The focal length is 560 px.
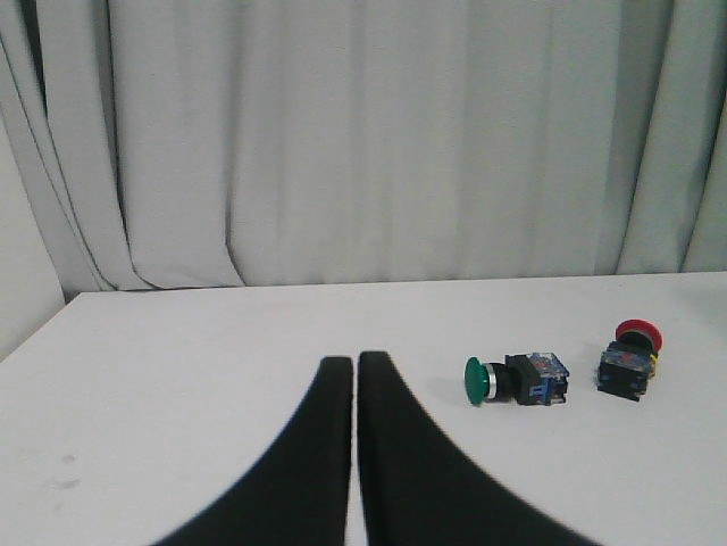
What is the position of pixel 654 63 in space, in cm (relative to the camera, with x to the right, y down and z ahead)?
(29.9, -19.0, 57.7)

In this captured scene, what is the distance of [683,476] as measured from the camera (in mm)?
387

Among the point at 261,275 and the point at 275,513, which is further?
the point at 261,275

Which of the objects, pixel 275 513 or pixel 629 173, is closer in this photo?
pixel 275 513

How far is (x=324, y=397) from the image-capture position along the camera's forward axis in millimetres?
95

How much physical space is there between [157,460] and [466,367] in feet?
0.846

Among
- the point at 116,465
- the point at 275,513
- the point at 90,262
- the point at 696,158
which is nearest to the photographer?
the point at 275,513

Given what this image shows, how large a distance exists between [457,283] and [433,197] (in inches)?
4.48

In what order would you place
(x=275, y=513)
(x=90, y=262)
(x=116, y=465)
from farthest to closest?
(x=90, y=262), (x=116, y=465), (x=275, y=513)

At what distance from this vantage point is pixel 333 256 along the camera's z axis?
0.692 metres

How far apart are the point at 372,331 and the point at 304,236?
6.14 inches

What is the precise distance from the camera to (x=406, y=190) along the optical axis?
649 mm

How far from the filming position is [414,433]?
81 millimetres

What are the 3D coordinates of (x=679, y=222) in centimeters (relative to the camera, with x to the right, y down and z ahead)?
(36.9, -3.0, 65.6)

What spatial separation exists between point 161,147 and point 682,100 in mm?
548

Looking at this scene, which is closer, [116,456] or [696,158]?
[116,456]

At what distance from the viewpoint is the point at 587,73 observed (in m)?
0.576

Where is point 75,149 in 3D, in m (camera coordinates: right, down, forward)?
(-0.305, -0.104, 0.595)

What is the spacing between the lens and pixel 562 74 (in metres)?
0.578

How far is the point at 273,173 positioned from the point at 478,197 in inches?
9.44

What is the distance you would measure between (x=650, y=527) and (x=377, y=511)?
1.177 feet

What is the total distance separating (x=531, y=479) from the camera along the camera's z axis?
39.2 centimetres

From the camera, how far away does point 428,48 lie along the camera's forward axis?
0.580 m
